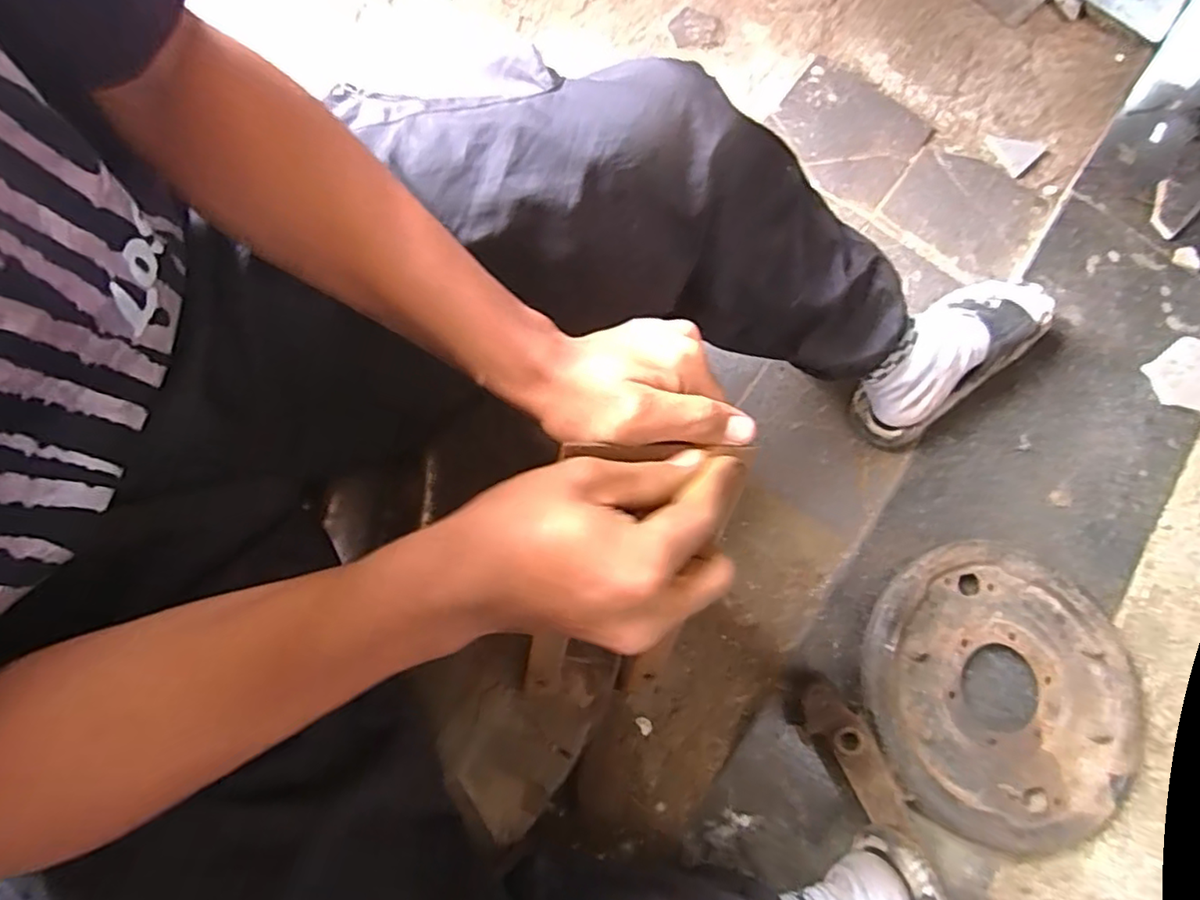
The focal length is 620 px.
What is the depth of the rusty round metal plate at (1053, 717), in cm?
63.6
